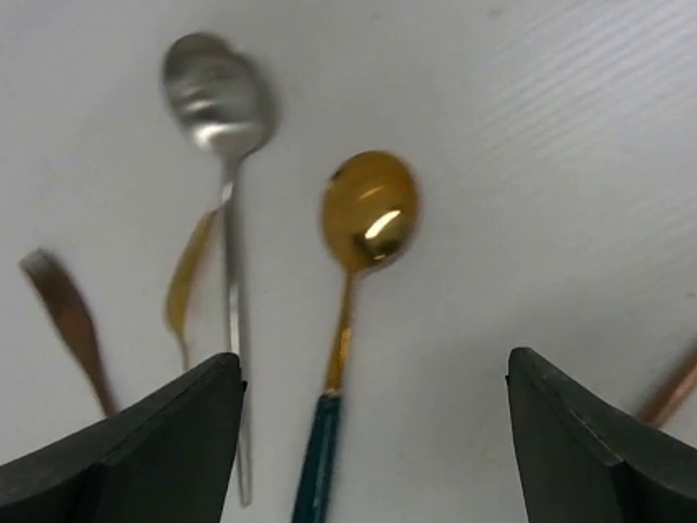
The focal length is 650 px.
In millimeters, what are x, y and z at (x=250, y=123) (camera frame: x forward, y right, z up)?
(270, -40, 56)

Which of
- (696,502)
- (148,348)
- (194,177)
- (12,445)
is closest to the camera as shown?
(696,502)

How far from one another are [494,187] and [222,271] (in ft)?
0.42

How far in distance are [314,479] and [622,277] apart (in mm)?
156

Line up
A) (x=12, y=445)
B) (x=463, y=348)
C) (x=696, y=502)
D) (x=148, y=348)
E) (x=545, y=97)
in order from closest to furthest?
(x=696, y=502)
(x=545, y=97)
(x=463, y=348)
(x=148, y=348)
(x=12, y=445)

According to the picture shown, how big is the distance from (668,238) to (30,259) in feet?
0.99

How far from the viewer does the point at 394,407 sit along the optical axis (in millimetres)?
273

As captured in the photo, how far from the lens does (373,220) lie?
0.26m

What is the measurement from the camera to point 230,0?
27.8 cm

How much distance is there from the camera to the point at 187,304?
0.31m

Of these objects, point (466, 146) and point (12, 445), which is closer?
point (466, 146)

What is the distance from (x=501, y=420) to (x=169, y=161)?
0.18m

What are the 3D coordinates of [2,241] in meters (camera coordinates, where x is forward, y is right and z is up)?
(0.352, -0.181, 0.010)

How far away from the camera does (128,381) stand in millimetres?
330

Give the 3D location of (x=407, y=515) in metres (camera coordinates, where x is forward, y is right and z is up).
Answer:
(0.277, 0.026, -0.111)

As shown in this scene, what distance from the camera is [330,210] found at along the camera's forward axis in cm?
26.9

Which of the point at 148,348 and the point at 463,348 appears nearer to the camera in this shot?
the point at 463,348

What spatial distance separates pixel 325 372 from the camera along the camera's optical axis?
11.17 inches

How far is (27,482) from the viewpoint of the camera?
79mm

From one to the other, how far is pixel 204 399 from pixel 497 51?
0.572 feet

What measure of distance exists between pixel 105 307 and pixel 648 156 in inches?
10.13

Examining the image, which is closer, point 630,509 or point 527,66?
point 630,509

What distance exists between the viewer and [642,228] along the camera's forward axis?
22.3 centimetres
